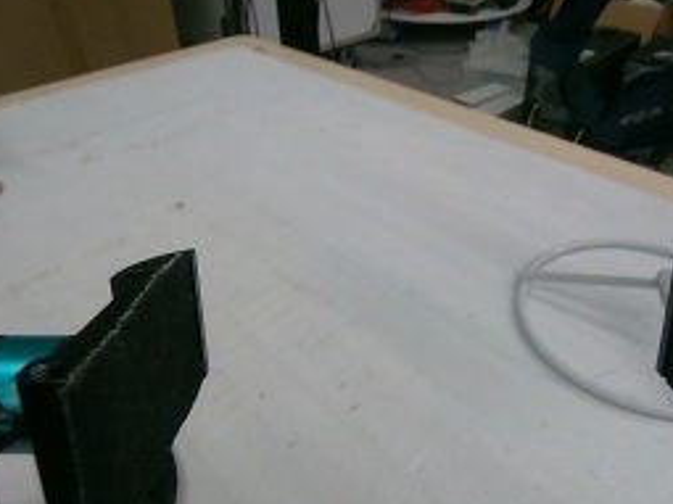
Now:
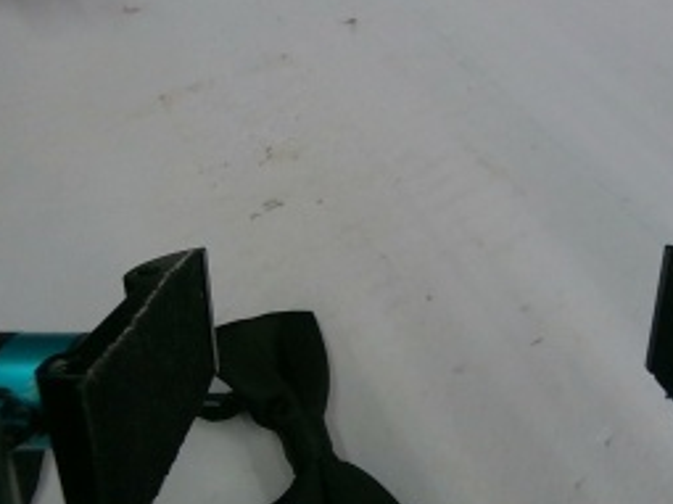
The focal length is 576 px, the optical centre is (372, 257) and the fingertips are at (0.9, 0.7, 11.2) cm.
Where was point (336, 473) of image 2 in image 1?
out of view
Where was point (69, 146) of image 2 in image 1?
out of view
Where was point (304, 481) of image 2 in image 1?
out of view
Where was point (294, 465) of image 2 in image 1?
out of view
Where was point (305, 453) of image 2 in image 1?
out of view
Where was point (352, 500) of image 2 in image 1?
out of view
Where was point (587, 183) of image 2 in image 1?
[380, 285]
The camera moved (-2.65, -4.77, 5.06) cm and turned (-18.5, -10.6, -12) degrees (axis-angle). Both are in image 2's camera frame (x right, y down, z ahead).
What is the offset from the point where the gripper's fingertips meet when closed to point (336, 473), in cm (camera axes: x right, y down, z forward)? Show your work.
In image 1: out of view, so can't triangulate
Estimated depth: about 17.9 cm
Right of the camera = (x - centre x) * depth / focal length = (336 - 372) * 17.9 / 576 = -1.1 cm
Down from the camera = (y - centre y) * depth / focal length = (473 - 257) * 17.9 / 576 = 6.7 cm
Offset = (right, down, depth) - fingertips = (-1.1, 6.7, 17.9) - (0.9, 0.7, 11.2) = (-2.0, 6.0, 6.7) cm
Between the fingers? no
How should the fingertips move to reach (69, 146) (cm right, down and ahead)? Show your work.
In image 1: out of view, so can't triangulate
Estimated depth: about 28.2 cm
Right of the camera = (x - centre x) * depth / focal length = (69 - 372) * 28.2 / 576 = -14.8 cm
Down from the camera = (y - centre y) * depth / focal length = (146 - 257) * 28.2 / 576 = -5.4 cm
Offset = (right, down, depth) - fingertips = (-14.8, -5.4, 28.2) - (0.9, 0.7, 11.2) = (-15.7, -6.1, 17.0) cm
Between the fingers? no
